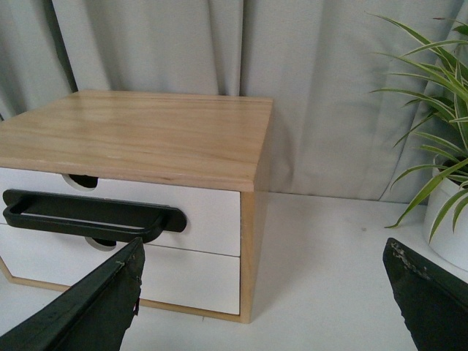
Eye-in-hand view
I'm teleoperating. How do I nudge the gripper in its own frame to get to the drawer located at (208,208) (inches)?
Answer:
left: 1.3; down: 3.6; forward: 5.8
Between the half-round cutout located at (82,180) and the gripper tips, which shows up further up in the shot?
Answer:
The half-round cutout located at (82,180).
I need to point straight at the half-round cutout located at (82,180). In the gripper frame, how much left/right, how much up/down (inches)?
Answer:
left: 6.5; down: 3.3
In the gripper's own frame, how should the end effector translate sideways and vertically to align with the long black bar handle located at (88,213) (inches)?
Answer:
left: 6.1; down: 4.2
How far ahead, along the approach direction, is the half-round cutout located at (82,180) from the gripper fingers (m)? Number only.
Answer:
0.184
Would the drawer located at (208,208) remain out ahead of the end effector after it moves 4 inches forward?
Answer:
Yes.
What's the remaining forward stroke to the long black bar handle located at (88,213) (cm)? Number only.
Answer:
16.0
